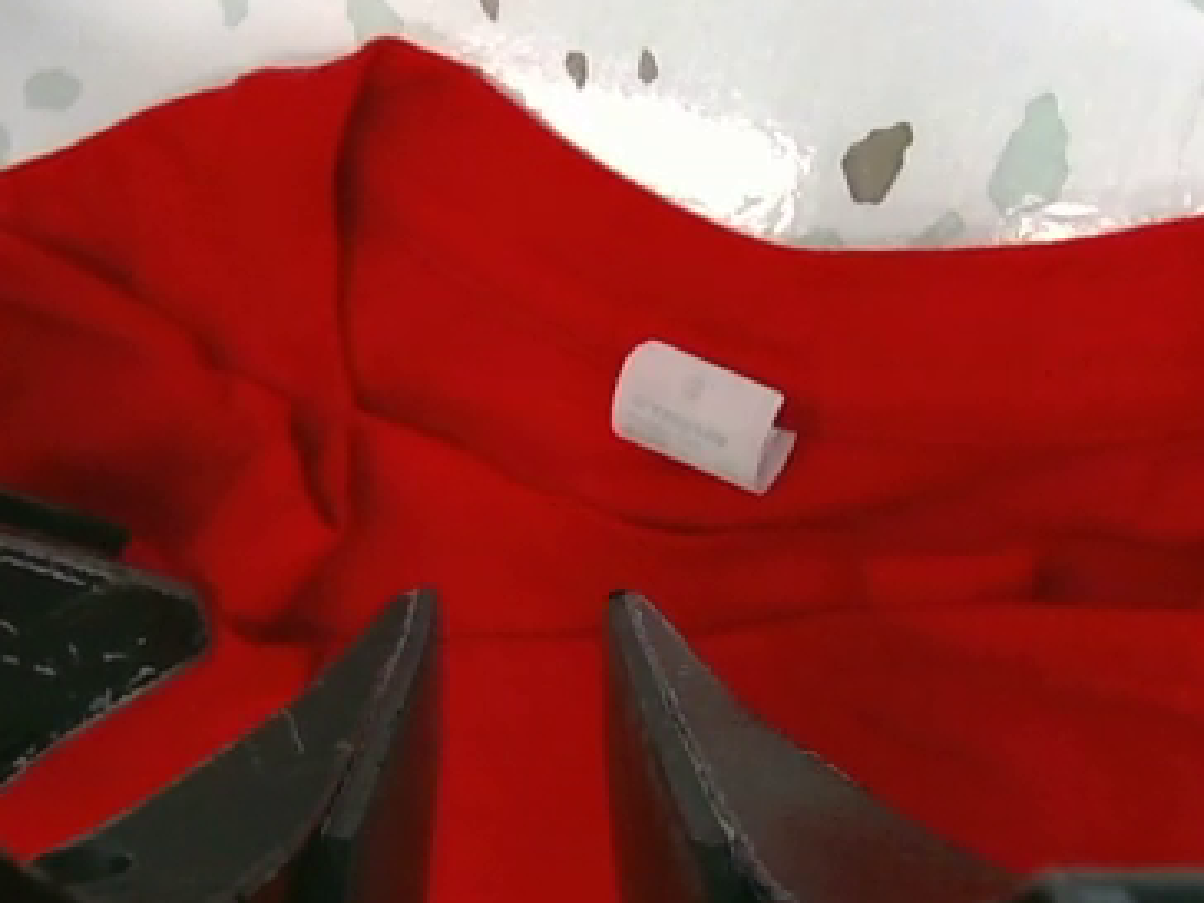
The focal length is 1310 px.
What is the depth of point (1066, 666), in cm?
16.4
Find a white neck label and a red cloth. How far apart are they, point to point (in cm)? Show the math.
White neck label: at (683, 408), depth ≈ 18.7 cm
Red cloth: at (1152, 550), depth ≈ 17.4 cm
Gap in the image plane ≈ 6.5 cm
Depth gap = 18.7 − 17.4 = 1.3 cm
Distance = √(gap in the image plane² + depth gap²) = √(6.5² + 1.3²) = 6.6 cm
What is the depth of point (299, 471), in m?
0.215
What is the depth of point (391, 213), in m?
0.215
